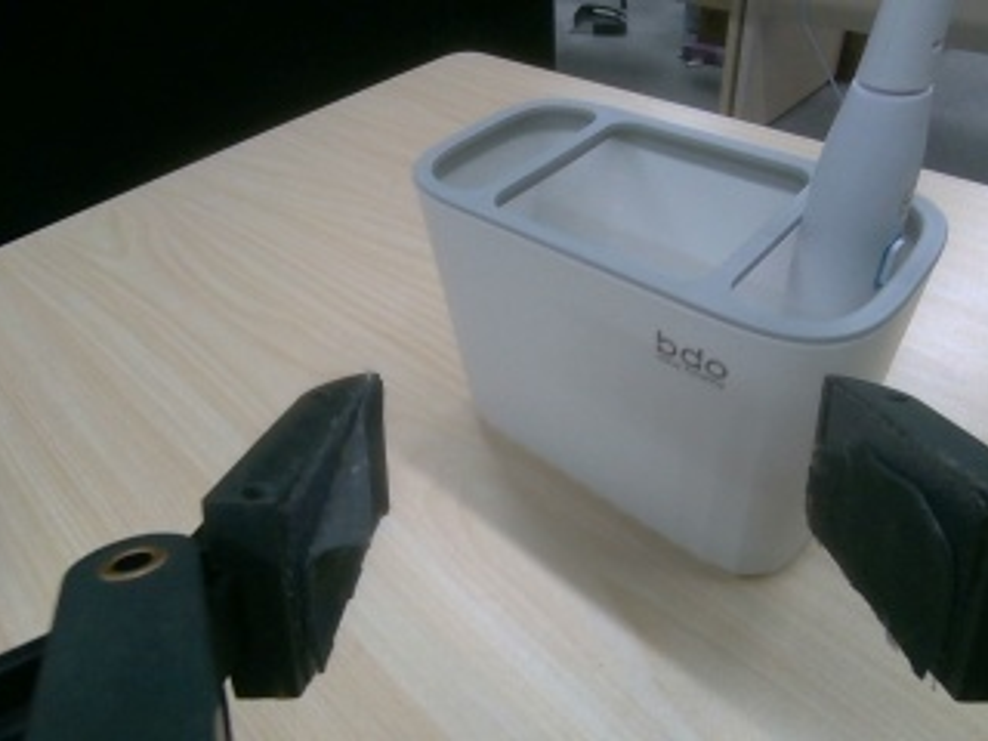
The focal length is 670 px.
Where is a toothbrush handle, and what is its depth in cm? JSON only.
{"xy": [875, 159], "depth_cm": 14.9}
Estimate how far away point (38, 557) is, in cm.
25.3
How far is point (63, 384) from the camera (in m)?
0.321
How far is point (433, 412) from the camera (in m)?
0.291
